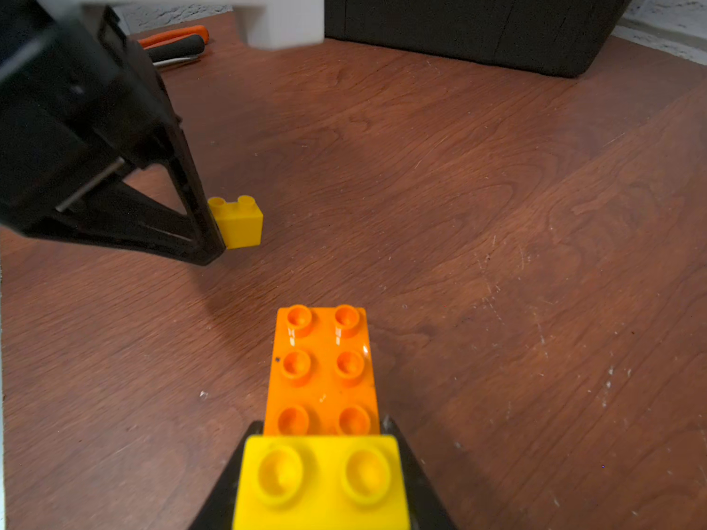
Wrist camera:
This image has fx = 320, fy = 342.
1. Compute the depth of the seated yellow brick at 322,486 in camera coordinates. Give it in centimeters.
6.1 cm
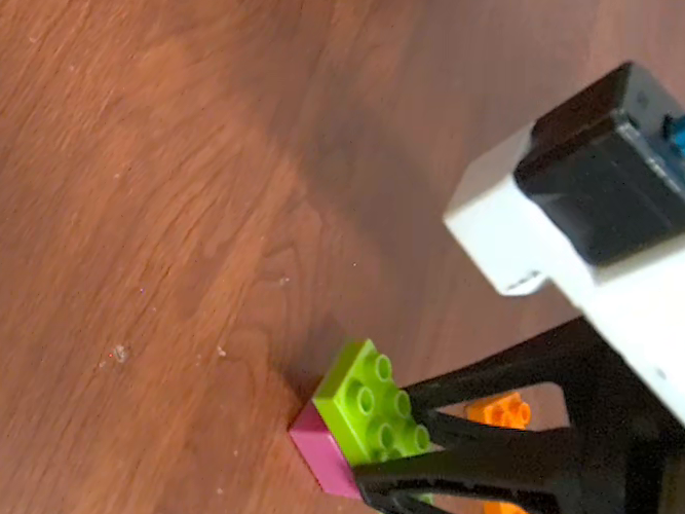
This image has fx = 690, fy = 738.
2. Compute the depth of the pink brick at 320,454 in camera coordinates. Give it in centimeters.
27.6 cm
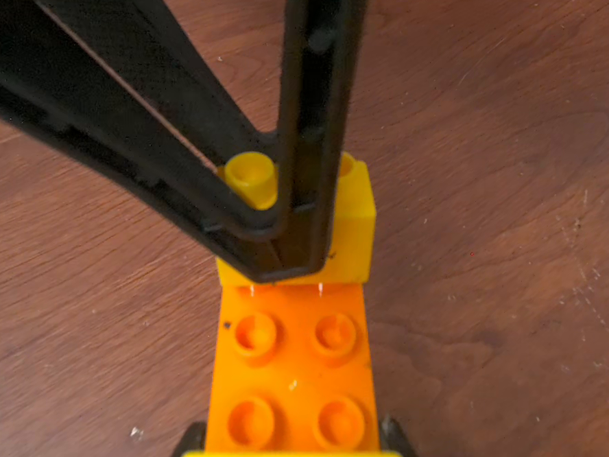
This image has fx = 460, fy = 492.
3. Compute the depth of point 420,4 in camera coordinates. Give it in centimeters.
28.2 cm
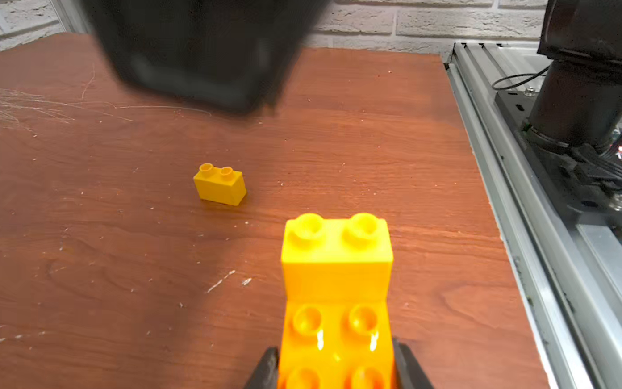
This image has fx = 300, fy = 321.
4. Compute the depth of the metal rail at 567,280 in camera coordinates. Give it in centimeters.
17.0 cm
